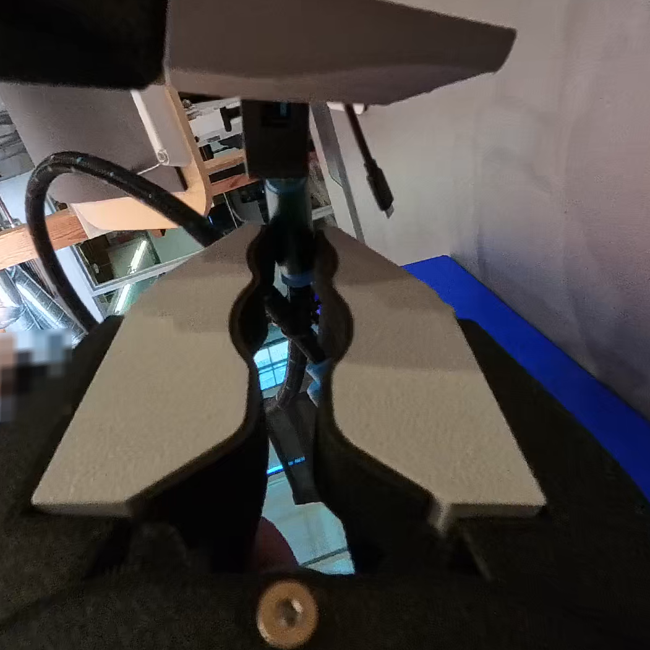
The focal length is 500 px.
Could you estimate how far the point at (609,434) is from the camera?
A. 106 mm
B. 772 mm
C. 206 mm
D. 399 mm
C
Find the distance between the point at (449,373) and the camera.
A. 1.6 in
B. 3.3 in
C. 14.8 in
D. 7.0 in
B
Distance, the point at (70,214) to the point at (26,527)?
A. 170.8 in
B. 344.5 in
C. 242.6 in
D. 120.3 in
D
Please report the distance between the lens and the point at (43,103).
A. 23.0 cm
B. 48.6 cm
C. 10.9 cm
B
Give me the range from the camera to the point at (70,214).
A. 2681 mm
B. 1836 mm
A
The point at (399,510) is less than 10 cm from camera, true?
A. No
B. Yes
B
